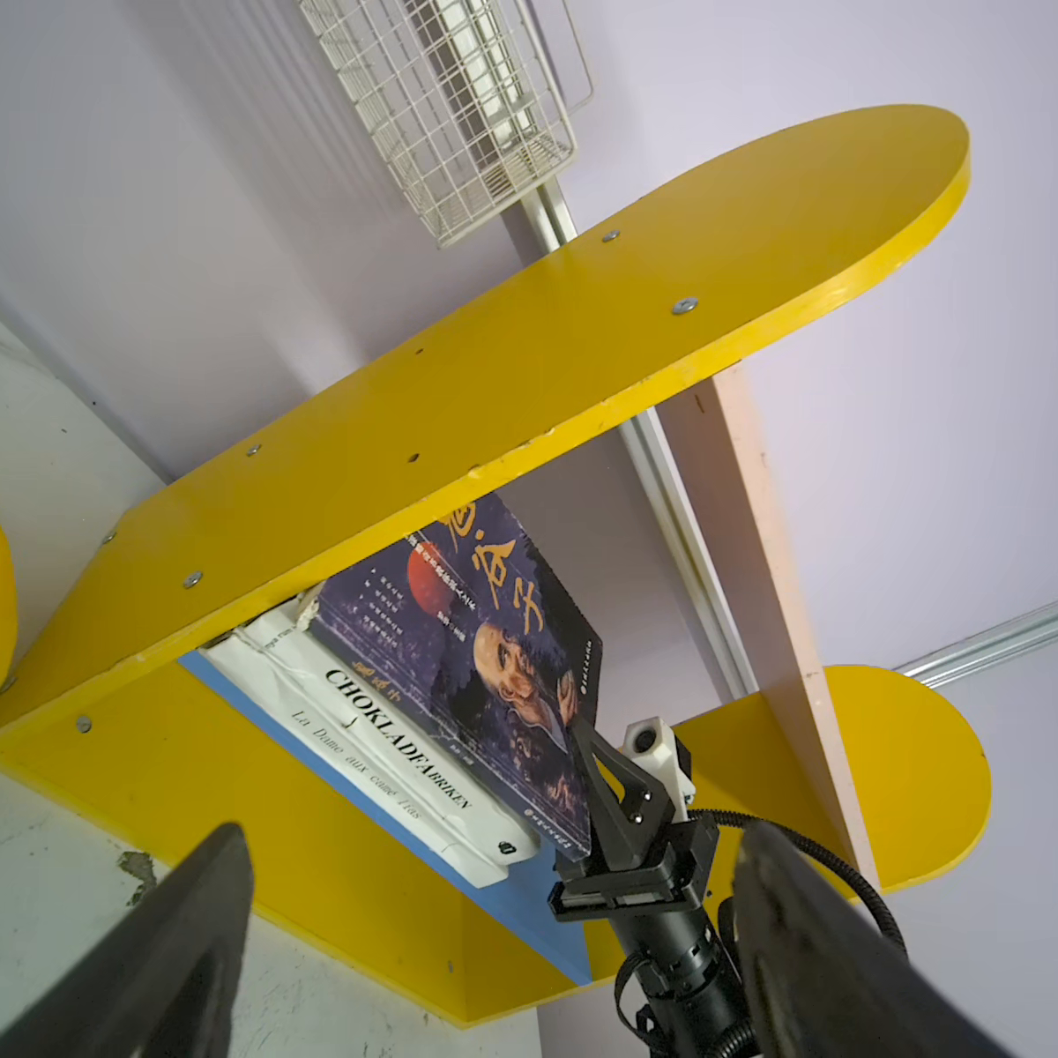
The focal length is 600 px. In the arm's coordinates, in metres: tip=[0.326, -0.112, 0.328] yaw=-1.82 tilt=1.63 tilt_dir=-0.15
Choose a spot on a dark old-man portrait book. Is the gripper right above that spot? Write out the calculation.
Dark old-man portrait book: at (477, 660)
Going straight down, the gripper lands: left of the image
Offset right in the image ≈ 0.083 m
Offset up in the image ≈ 0.215 m
Image right, in the arm's axes = (cos(yaw), sin(yaw)) = (cos(-1.82), sin(-1.82)) = (-0.247, -0.969)
Image up, in the arm's axes = (-sin(yaw), cos(yaw)) = (0.969, -0.247)
Move = offset right × image right + offset up × image up = 0.083 × (-0.247, -0.969) + 0.215 × (0.969, -0.247) = (0.188, -0.134) m
New position = tip + move = (0.326, -0.112) + (0.188, -0.134) = (0.514, -0.246) m
Length of the move = √(0.188² + (-0.134)²) = 0.231 m
Lined up (within 0.02 m)? 0.231 ≥ 0.02, so no
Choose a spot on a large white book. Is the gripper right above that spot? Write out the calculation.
Large white book: at (395, 748)
Going straight down, the gripper lands: left of the image
Offset right in the image ≈ 0.099 m
Offset up in the image ≈ 0.200 m
Image right, in the arm's axes = (cos(yaw), sin(yaw)) = (cos(-1.82), sin(-1.82)) = (-0.247, -0.969)
Image up, in the arm's axes = (-sin(yaw), cos(yaw)) = (0.969, -0.247)
Move = offset right × image right + offset up × image up = 0.099 × (-0.247, -0.969) + 0.200 × (0.969, -0.247) = (0.169, -0.145) m
New position = tip + move = (0.326, -0.112) + (0.169, -0.145) = (0.495, -0.257) m
Length of the move = √(0.169² + (-0.145)²) = 0.223 m
Lined up (within 0.02 m)? 0.223 ≥ 0.02, so no
